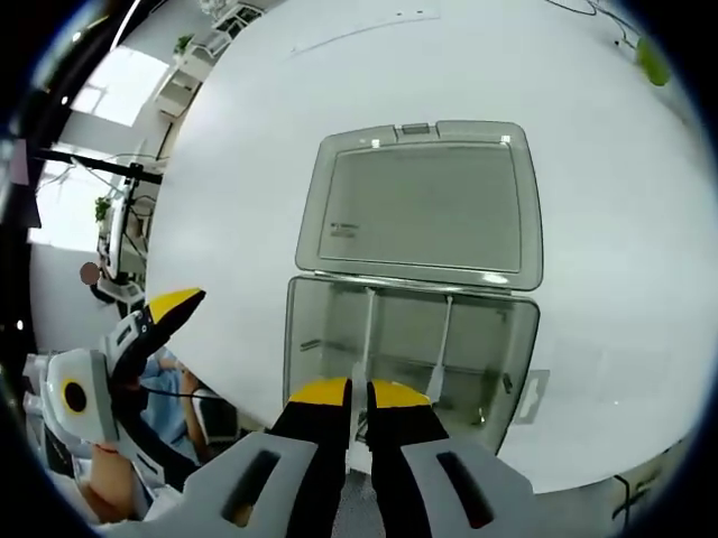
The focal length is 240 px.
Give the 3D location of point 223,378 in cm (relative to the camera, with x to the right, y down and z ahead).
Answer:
(-19.1, 14.6, 27.2)

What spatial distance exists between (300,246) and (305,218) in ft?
0.07

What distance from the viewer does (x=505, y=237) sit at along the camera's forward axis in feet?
0.41

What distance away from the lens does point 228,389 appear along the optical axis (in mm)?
267

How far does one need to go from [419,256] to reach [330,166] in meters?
0.10

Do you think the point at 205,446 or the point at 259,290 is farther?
the point at 205,446

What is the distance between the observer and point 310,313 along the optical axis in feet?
0.59

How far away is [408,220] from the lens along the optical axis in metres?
0.15

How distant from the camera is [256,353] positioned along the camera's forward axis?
241 millimetres

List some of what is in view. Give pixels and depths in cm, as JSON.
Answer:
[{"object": "held divider", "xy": [367, 331], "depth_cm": 18.6}, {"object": "box", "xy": [495, 370], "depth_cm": 14.1}]

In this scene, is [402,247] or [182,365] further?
[182,365]

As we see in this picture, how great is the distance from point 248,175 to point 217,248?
0.11 m

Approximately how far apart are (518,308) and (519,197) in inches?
2.98

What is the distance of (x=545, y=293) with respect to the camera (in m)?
0.13

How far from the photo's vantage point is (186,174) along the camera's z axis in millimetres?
376

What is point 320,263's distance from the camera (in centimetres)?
16.9

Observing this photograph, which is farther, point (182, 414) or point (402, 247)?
point (182, 414)

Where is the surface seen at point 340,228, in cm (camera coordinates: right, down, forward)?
(-1.4, -3.4, 17.1)
